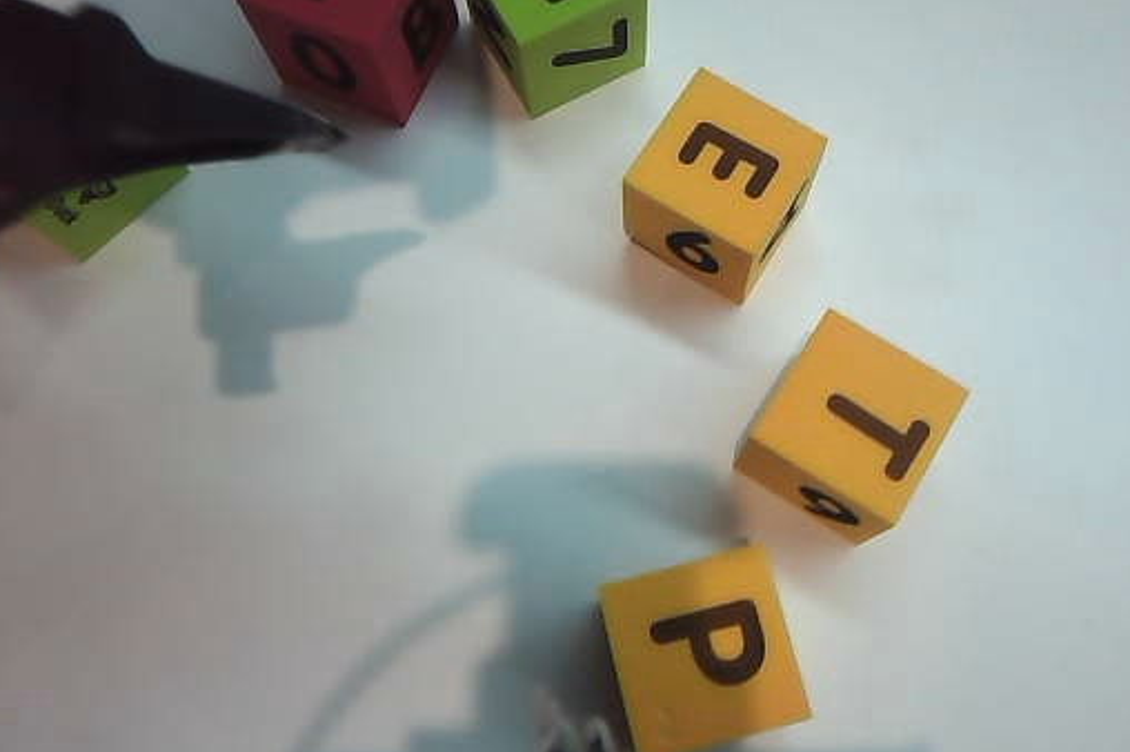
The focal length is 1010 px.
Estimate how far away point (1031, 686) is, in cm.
33.6
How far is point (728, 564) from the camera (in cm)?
29.3
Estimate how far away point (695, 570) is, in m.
0.292
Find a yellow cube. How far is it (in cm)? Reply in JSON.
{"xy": [719, 181], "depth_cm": 32.8}
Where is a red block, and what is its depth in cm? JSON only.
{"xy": [350, 7], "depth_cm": 33.9}
